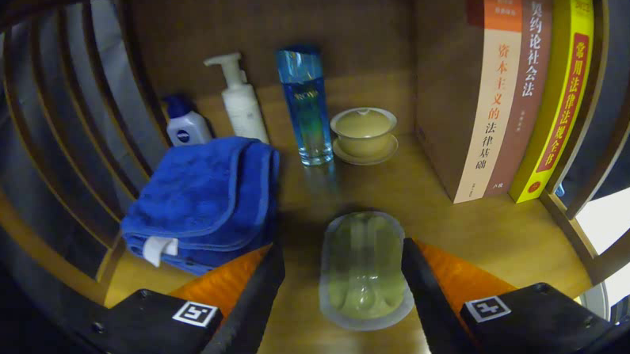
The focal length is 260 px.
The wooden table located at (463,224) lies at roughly 24.8 cm from the camera.
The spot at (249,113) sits 34.9 cm from the camera.
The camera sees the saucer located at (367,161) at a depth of 34.4 cm.
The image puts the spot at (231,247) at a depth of 22.5 cm.
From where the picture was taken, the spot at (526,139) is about 20.2 cm away.
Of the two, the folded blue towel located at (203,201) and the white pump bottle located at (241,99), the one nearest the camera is the folded blue towel.
